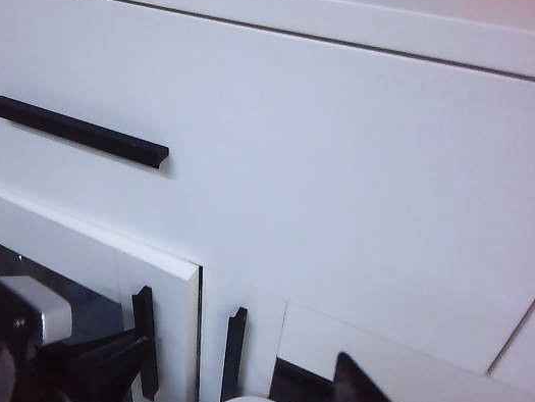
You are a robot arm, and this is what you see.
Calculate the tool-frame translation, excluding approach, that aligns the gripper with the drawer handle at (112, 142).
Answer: 6.3cm to the left and 5.8cm down
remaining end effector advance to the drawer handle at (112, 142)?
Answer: 21.1cm
